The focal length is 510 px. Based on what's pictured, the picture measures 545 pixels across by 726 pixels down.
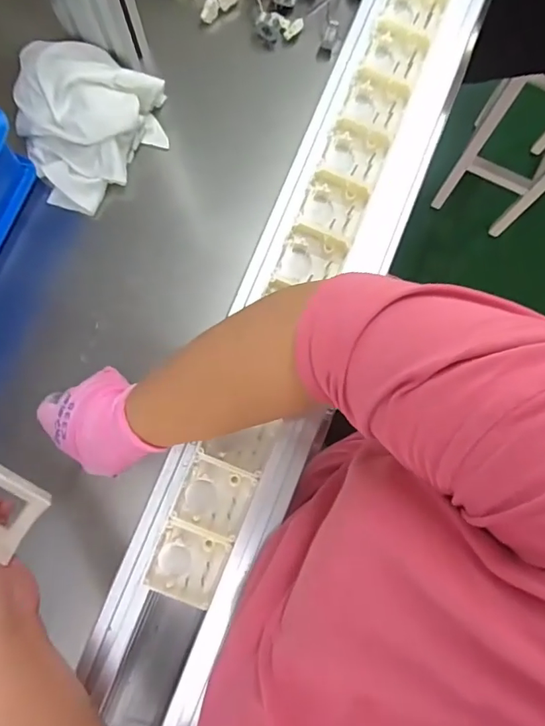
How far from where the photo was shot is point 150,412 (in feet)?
1.225

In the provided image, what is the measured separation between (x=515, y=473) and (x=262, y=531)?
9.97 inches

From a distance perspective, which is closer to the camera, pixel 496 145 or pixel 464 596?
pixel 464 596

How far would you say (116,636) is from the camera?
1.247ft

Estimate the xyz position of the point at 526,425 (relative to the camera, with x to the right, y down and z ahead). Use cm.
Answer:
(8.6, 2.1, 17.7)

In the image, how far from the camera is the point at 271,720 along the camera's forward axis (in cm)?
24.1

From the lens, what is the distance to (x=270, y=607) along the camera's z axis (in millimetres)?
310

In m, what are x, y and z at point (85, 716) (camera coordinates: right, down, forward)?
(-0.121, 0.229, 0.328)

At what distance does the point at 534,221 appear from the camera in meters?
1.424

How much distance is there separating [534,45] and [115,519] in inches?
38.93

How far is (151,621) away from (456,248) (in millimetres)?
1260

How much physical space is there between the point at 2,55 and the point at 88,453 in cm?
57.9

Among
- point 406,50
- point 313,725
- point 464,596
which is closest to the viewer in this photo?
point 464,596

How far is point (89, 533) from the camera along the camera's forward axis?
537 millimetres

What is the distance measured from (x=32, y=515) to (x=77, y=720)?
13.4 centimetres

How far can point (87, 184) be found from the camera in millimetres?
544

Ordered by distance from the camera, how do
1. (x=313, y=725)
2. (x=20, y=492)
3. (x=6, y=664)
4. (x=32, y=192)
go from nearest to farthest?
(x=313, y=725)
(x=6, y=664)
(x=20, y=492)
(x=32, y=192)

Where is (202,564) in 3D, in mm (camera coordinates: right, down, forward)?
(-53, 152, 383)

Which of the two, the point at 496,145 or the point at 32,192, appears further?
the point at 496,145

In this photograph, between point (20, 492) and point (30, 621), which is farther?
point (20, 492)

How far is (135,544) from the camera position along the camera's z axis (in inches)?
15.27

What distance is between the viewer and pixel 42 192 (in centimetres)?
56.9

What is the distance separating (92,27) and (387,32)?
317 millimetres
